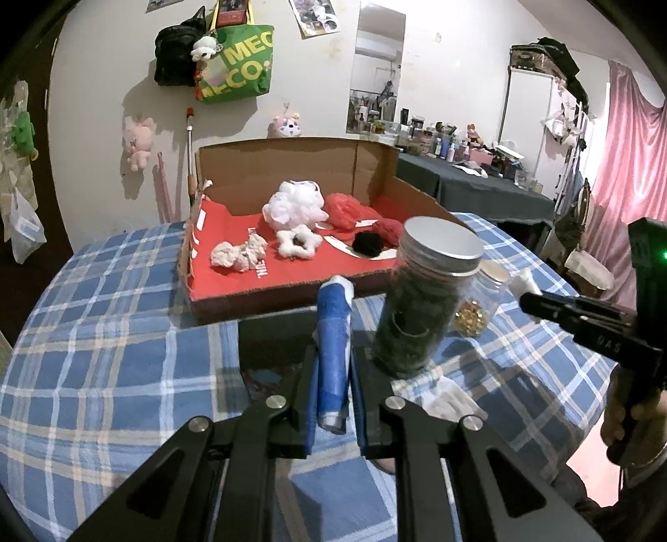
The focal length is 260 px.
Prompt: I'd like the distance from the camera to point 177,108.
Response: 81.3 cm

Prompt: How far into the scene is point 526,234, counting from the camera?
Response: 136.6 cm

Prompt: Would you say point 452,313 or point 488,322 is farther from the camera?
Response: point 488,322

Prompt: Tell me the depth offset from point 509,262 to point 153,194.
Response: 62.1 cm

